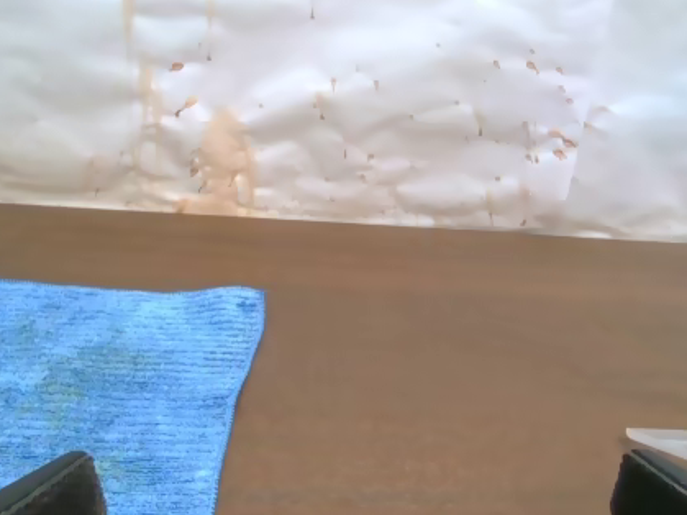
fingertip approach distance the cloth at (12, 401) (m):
0.18
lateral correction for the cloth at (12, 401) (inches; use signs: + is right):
-9
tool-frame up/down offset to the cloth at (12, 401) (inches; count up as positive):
-5
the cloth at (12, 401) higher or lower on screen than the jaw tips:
higher
